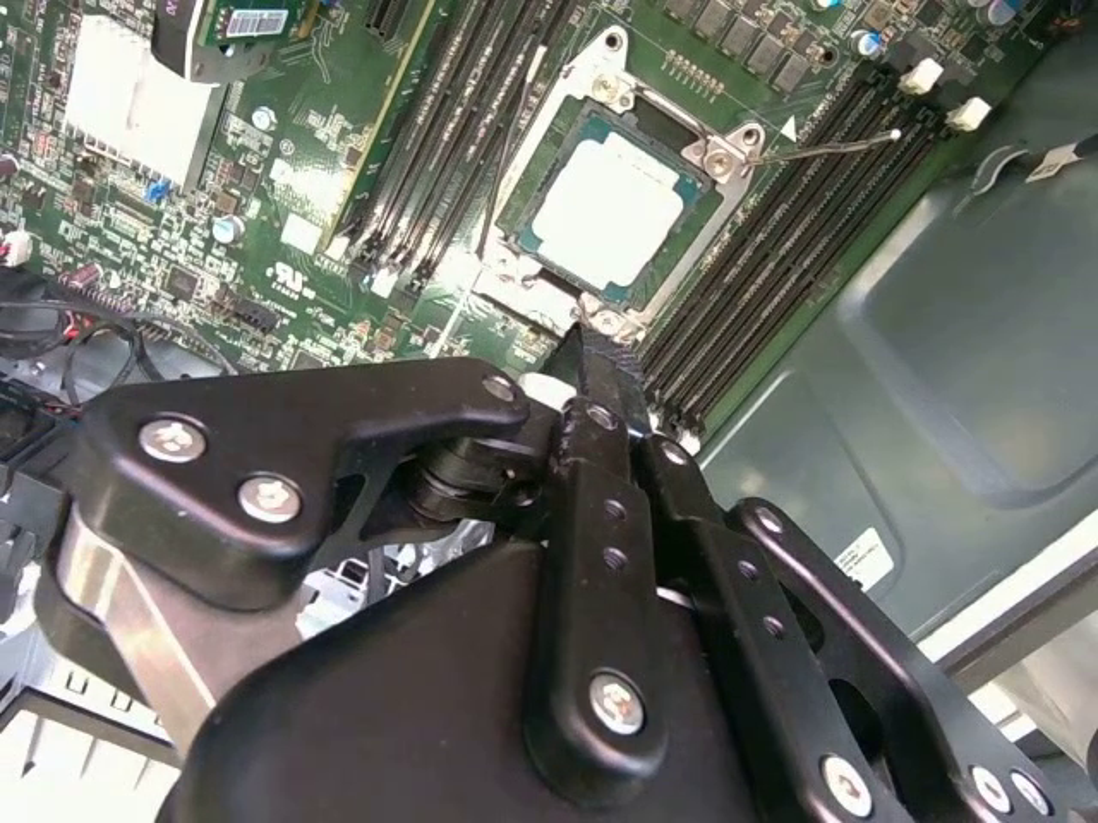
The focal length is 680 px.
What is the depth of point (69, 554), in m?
0.072
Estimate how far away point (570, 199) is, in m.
0.241
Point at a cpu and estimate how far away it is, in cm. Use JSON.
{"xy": [601, 213], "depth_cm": 24.2}
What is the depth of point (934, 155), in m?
0.231
